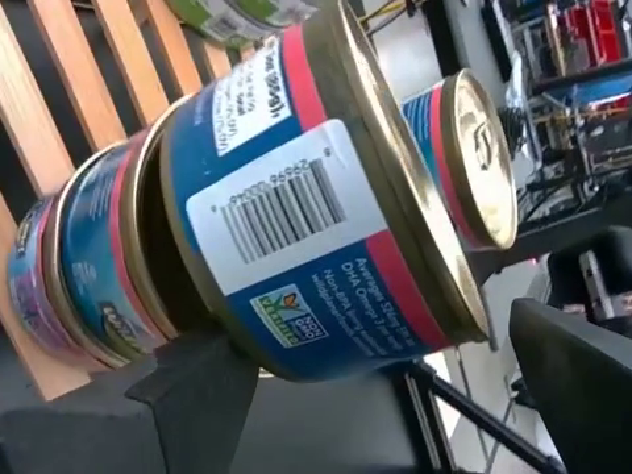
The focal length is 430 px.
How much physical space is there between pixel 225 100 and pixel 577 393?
86mm

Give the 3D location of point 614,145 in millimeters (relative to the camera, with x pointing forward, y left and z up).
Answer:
(3237, -2413, 741)

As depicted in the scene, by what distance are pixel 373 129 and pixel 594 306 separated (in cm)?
26.7

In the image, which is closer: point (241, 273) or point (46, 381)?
point (241, 273)

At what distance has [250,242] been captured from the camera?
0.254ft

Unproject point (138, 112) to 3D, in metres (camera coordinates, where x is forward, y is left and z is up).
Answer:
(0.206, 0.082, 0.058)

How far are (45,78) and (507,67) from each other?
1116 millimetres

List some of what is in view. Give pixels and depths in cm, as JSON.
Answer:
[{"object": "tilted can", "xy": [308, 237], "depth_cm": 7.3}]

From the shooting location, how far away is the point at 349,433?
0.536 meters

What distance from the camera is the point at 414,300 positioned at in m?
0.074

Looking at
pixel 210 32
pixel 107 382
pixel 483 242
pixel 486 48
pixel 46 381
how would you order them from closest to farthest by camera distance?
pixel 107 382, pixel 46 381, pixel 483 242, pixel 210 32, pixel 486 48

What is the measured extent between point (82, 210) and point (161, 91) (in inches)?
4.53

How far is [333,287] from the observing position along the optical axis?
0.247ft

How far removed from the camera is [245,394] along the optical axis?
0.092 metres

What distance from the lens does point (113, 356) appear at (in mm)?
131

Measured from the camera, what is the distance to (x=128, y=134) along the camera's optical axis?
8.11 inches

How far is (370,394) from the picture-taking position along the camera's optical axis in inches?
23.14

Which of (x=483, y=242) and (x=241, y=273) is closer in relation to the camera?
(x=241, y=273)
